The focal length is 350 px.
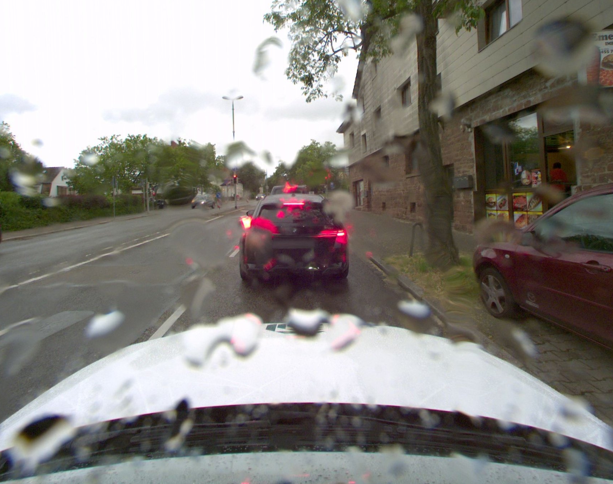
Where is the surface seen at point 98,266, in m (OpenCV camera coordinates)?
(-4.52, 0.51, 7.46)

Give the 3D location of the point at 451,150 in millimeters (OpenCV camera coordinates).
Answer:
(4580, -2895, 10979)

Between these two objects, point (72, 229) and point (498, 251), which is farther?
point (72, 229)

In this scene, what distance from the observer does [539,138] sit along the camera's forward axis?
9289mm

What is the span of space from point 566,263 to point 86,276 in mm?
7156

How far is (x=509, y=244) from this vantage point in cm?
363

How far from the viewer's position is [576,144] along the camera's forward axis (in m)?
6.49

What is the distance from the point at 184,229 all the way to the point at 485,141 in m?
11.7

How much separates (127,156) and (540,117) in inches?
2090

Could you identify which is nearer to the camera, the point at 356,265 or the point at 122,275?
the point at 356,265

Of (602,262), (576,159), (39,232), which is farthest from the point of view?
(39,232)

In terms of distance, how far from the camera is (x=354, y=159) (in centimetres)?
2344

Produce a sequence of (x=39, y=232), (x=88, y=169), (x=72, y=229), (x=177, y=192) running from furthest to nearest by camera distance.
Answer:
1. (x=177, y=192)
2. (x=88, y=169)
3. (x=72, y=229)
4. (x=39, y=232)

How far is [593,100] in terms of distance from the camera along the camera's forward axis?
6.02 metres

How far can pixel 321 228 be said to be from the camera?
546cm

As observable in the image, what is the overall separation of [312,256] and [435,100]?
131 inches

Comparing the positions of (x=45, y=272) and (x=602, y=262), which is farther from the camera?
(x=45, y=272)

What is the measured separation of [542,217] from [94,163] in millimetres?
57505

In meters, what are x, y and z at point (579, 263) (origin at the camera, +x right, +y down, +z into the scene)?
(2.09, 0.14, 2.85)

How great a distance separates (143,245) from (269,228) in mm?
6365

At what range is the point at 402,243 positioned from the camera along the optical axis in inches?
357

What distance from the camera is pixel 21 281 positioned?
244 inches

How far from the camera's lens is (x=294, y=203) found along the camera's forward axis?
17.7ft
